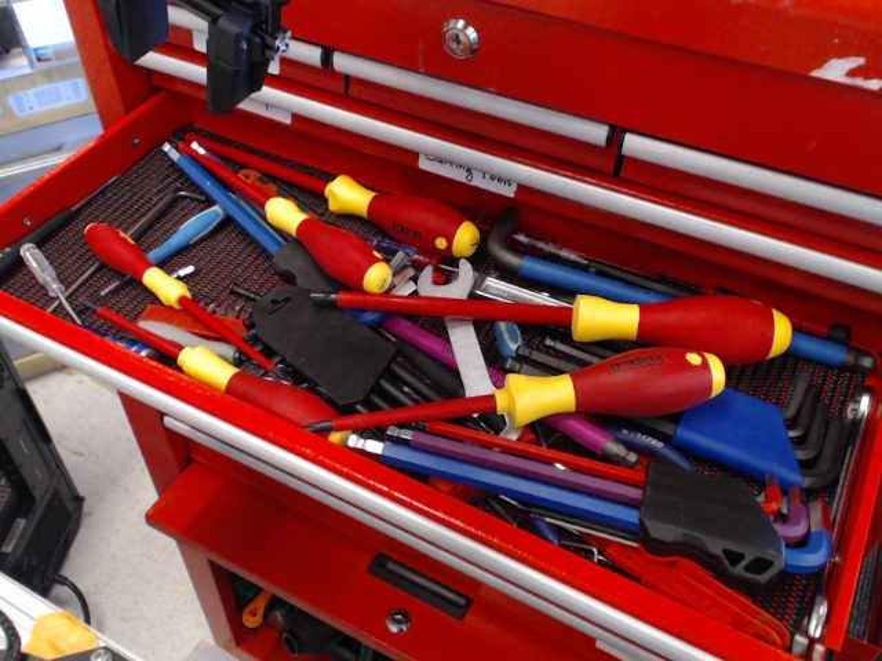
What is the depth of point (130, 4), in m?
0.359
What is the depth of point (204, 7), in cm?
33.8
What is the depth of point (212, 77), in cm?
35.1
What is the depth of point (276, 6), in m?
0.318
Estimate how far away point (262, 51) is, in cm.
33.8
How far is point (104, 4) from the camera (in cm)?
35.5
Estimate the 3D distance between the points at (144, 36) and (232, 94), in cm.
6.1
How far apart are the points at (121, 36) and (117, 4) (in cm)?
1.6
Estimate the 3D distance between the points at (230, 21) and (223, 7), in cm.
1.4
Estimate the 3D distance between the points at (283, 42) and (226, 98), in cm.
3.8
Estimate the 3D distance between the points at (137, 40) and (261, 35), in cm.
7.8
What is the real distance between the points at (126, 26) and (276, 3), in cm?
8.8
